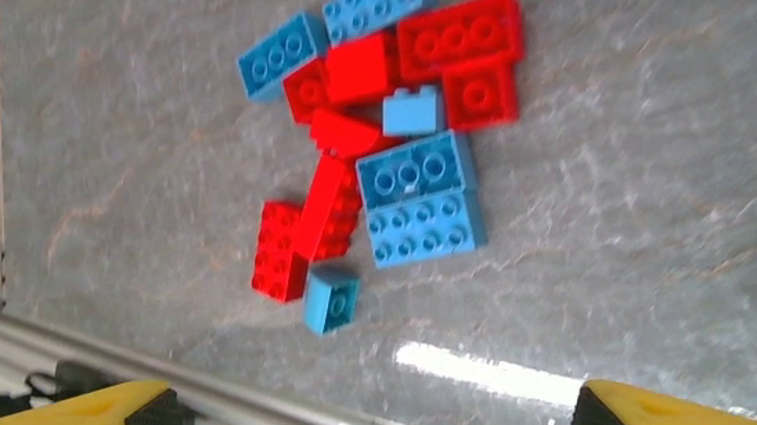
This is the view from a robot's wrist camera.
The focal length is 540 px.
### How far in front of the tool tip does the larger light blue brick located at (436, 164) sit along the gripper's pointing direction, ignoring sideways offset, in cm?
20.6 centimetres

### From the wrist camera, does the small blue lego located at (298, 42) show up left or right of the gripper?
left

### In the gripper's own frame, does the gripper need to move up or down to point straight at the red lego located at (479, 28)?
up

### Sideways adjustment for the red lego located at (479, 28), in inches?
right: 2.1 inches

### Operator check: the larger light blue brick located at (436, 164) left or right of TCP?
right

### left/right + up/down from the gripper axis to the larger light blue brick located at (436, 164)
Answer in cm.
right: 3.4 centimetres, down: 3.9 centimetres

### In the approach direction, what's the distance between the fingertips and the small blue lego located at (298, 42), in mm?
285 millimetres

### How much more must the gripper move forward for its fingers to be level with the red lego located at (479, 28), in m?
0.220 metres

